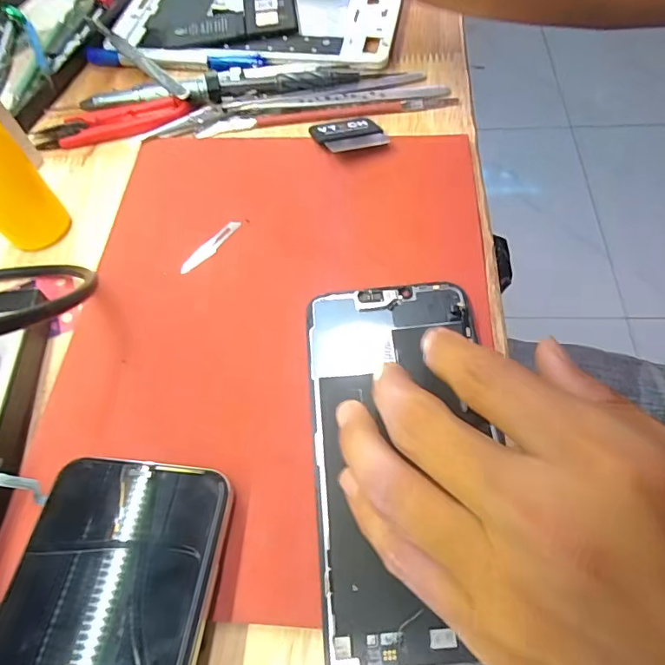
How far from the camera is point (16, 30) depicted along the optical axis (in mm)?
357

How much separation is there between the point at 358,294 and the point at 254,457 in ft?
0.287

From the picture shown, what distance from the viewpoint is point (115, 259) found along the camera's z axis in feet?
0.815

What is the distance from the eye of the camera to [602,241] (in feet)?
3.685

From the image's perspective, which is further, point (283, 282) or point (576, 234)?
point (576, 234)

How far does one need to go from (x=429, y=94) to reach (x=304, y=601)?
28.6 centimetres

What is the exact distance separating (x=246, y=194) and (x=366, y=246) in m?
0.076

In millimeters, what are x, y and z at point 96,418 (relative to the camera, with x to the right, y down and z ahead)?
(-99, 36, 204)

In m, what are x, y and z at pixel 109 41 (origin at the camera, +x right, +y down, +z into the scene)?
(-0.152, -0.198, 0.331)

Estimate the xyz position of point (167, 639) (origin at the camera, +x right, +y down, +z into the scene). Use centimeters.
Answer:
(-5.2, 9.7, 15.3)

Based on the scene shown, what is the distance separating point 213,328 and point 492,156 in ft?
3.841

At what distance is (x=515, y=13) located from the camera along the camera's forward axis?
0.265 m

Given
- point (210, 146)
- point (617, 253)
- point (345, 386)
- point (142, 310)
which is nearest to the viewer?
point (345, 386)

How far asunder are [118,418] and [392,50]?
0.292 metres

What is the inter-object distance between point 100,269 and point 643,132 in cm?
147.1

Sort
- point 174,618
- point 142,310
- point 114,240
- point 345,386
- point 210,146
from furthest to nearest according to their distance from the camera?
point 210,146
point 114,240
point 142,310
point 345,386
point 174,618

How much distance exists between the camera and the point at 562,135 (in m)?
1.279

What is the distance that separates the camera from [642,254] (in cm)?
110.9

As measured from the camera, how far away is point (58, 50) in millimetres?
331

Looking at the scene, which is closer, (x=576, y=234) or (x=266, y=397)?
(x=266, y=397)

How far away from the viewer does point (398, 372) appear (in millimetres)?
177

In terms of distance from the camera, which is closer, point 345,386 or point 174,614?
point 174,614

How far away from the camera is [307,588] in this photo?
0.171 meters
